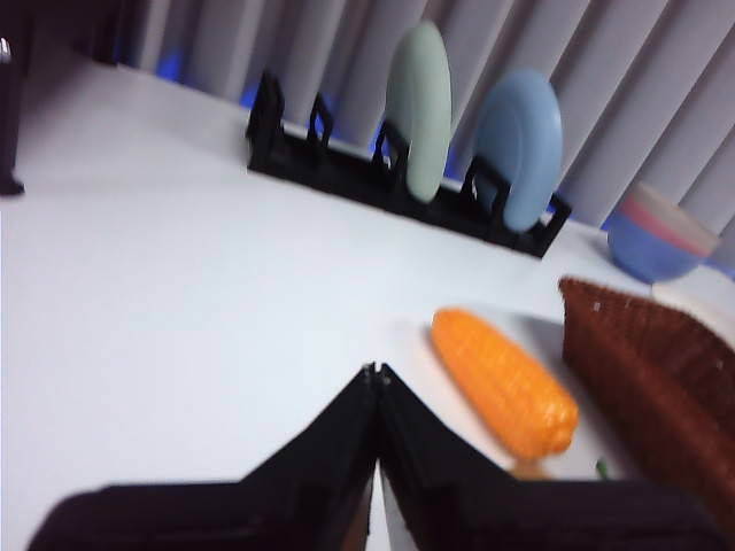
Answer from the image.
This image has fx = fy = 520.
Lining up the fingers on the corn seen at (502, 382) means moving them 8.2 centimetres right and 11.2 centimetres down.
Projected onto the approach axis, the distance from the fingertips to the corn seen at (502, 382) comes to 17.8 centimetres.
